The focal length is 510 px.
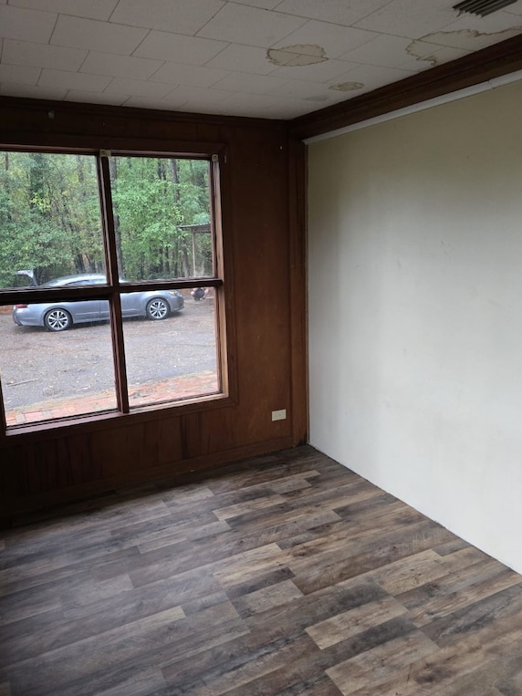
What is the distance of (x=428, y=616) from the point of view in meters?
2.36

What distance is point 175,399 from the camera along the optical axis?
374cm

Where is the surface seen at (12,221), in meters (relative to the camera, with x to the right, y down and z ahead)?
(-1.50, -0.77, 3.02)

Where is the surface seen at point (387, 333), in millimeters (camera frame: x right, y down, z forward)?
(818, -96, 3316)

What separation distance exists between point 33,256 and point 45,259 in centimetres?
7

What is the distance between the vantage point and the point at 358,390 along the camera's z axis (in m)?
3.64

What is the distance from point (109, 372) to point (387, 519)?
2.03m

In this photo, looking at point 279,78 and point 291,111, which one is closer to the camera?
point 279,78

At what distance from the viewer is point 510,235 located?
8.14 ft

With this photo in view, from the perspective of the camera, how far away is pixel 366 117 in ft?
10.3

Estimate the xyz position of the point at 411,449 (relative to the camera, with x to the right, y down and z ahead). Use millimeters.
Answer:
(946, 638, 3248)

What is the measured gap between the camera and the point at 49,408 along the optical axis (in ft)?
10.9

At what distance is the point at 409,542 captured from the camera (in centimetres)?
290

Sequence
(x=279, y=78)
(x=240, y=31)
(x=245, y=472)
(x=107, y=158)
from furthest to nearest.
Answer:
1. (x=245, y=472)
2. (x=107, y=158)
3. (x=279, y=78)
4. (x=240, y=31)

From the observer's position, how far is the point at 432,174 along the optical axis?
112 inches

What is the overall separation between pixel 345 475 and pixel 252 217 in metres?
2.00

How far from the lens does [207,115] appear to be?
340 centimetres

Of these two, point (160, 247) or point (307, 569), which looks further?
point (160, 247)

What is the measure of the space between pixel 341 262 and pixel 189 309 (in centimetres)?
114

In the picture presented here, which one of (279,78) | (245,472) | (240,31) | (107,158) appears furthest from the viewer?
(245,472)

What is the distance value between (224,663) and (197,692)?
0.54 feet

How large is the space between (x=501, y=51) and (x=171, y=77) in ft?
5.14

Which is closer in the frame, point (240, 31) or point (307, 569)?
point (240, 31)
